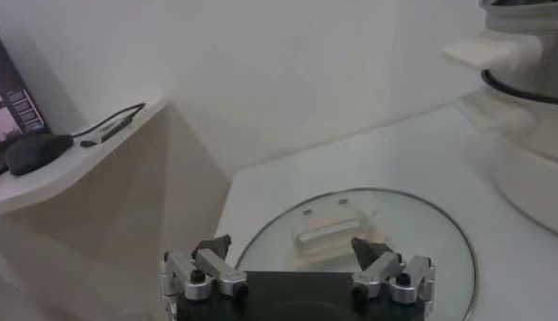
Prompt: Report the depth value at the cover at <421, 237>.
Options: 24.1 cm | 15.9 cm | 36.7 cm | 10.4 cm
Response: 36.7 cm

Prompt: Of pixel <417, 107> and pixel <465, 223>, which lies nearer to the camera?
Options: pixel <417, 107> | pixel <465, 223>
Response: pixel <465, 223>

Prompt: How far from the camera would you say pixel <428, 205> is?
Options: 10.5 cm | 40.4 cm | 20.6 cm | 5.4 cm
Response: 40.4 cm

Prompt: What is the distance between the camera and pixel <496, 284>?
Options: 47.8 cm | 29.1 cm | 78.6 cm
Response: 29.1 cm

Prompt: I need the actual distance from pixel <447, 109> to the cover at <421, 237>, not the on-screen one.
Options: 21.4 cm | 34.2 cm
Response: 34.2 cm

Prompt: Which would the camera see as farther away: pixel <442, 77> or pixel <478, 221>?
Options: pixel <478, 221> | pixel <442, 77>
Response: pixel <442, 77>

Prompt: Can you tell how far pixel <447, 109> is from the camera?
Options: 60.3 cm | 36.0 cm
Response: 60.3 cm

